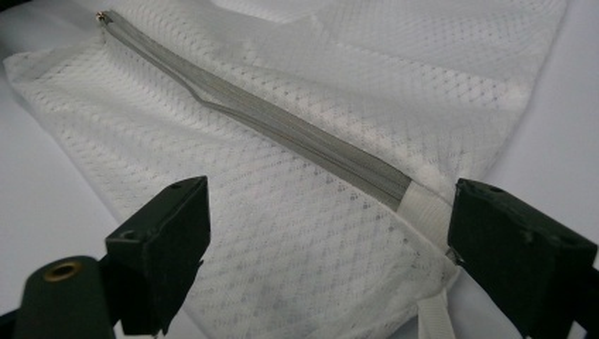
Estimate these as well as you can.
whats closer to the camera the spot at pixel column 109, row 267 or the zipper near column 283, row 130 The spot at pixel column 109, row 267.
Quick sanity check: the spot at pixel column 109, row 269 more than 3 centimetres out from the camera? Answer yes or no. Yes.
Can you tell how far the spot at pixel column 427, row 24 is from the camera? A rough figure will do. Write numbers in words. Twenty-two centimetres.
